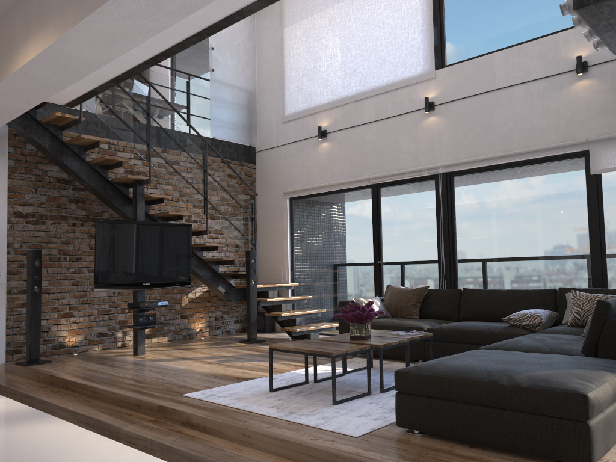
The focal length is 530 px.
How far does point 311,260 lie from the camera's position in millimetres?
7837

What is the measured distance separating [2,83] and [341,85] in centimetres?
472

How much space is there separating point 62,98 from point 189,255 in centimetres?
221

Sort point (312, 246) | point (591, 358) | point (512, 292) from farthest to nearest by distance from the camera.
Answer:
point (312, 246) → point (512, 292) → point (591, 358)

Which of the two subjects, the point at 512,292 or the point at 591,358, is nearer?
the point at 591,358

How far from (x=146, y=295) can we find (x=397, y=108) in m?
4.08

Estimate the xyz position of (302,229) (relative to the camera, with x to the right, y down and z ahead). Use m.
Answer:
(-0.09, -0.15, 7.98)

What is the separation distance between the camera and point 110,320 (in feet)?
21.9

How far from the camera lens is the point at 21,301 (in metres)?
5.93

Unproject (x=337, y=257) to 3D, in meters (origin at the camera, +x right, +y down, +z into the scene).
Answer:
(0.42, 0.25, 7.50)

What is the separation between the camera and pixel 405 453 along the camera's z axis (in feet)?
8.52

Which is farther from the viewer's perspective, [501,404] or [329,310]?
[329,310]

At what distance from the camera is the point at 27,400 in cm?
460

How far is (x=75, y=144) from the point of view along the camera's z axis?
594 cm

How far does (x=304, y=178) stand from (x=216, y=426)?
200 inches

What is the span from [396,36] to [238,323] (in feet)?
15.3

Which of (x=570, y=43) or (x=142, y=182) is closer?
(x=570, y=43)

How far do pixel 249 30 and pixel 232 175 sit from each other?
242 centimetres

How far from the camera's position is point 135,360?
5.73 m

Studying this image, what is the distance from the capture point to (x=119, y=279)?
5.80 metres

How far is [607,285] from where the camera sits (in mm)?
5195

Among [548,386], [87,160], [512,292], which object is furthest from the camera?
[87,160]

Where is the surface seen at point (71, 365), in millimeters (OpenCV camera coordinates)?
(-2422, 1295, 5471)
